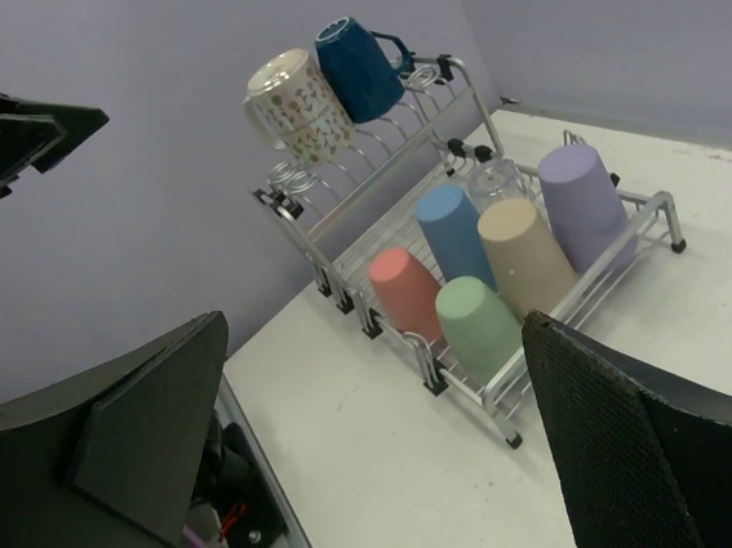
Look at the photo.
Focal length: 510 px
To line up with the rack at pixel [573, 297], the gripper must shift right.
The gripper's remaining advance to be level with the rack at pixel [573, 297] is 0.20 m.
